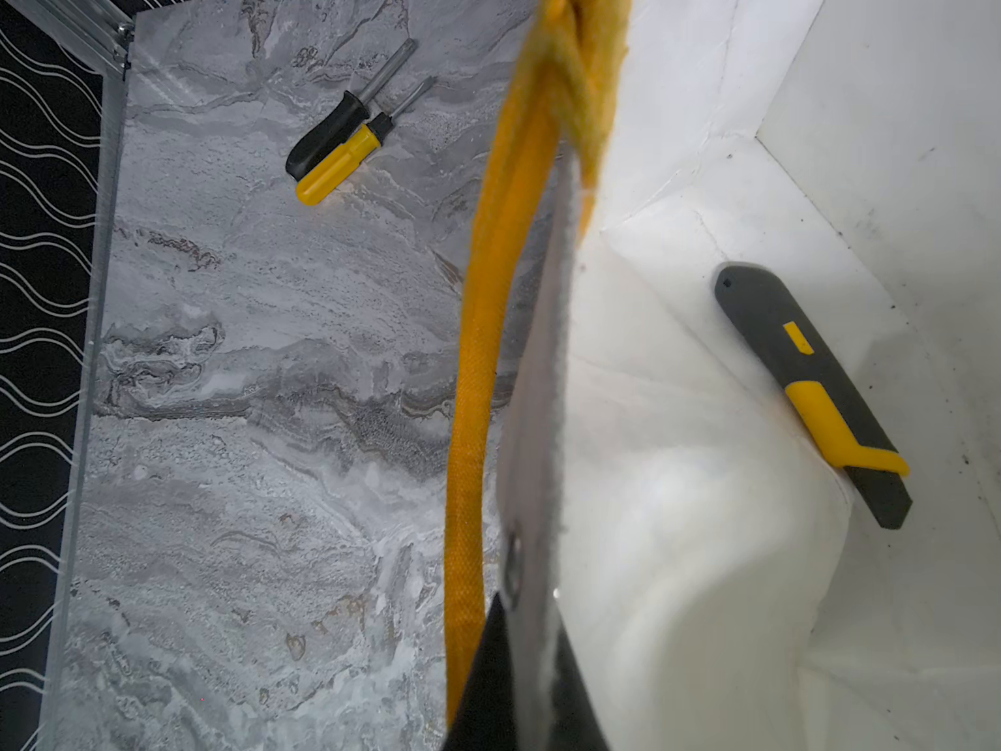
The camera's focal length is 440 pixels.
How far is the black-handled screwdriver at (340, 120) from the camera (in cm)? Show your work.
True size ~ 14.5 cm
Edges: (290, 176), (415, 40)
Size in pixels = sqrt((415 - 290)**2 + (176 - 40)**2) = 185 px
Depth = focal length * true size / size in pixels = 440 * 14.5 / 185 = 34.5 cm
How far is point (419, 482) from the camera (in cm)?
29.4
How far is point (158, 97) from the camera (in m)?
0.40
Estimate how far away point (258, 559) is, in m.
0.30
